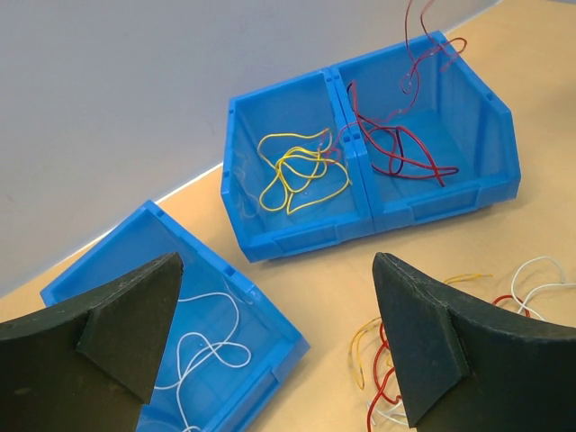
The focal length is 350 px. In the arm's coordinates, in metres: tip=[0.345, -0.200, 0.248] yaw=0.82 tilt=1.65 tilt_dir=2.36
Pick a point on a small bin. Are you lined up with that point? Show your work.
Small bin: at (461, 121)
Spot straight below the gripper: (361, 412)
Gap right in the image ≈ 0.176 m
Gap up in the image ≈ 0.294 m
Image right, in the arm's axes = (cos(yaw), sin(yaw)) = (cos(0.82), sin(0.82)) = (0.682, 0.731)
Image up, in the arm's axes = (-sin(yaw), cos(yaw)) = (-0.731, 0.682)
Move = gap right × image right + gap up × image up = 0.176 × (0.682, 0.731) + 0.294 × (-0.731, 0.682) = (-0.095, 0.329) m
New position = tip + move = (0.345, -0.200) + (-0.095, 0.329) = (0.250, 0.129) m
Distance to move = √((-0.095)² + 0.329²) = 0.342 m
Lined up (within 0.02 m)? 0.342 ≥ 0.02, so no
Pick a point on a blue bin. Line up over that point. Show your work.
Blue bin: at (279, 344)
Spot straight below the gripper: (361, 412)
Gap right in the image ≈ -0.058 m
Gap up in the image ≈ 0.046 m
Image right, in the arm's axes = (cos(yaw), sin(yaw)) = (cos(0.82), sin(0.82)) = (0.682, 0.731)
Image up, in the arm's axes = (-sin(yaw), cos(yaw)) = (-0.731, 0.682)
Move = gap right × image right + gap up × image up = -0.058 × (0.682, 0.731) + 0.046 × (-0.731, 0.682) = (-0.073, -0.011) m
New position = tip + move = (0.345, -0.200) + (-0.073, -0.011) = (0.272, -0.211) m
Distance to move = √((-0.073)² + (-0.011)²) = 0.074 m
Lined up before moving (within 0.02 m)? 0.074 ≥ 0.02, so no
